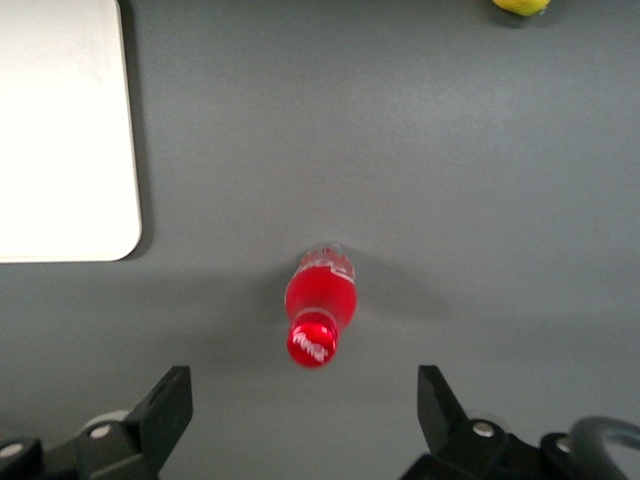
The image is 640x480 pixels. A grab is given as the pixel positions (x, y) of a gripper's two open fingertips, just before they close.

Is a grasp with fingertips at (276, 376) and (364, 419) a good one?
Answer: No

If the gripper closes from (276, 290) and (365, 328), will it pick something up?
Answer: Yes

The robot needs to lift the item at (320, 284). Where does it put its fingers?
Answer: [[273, 309], [359, 318]]

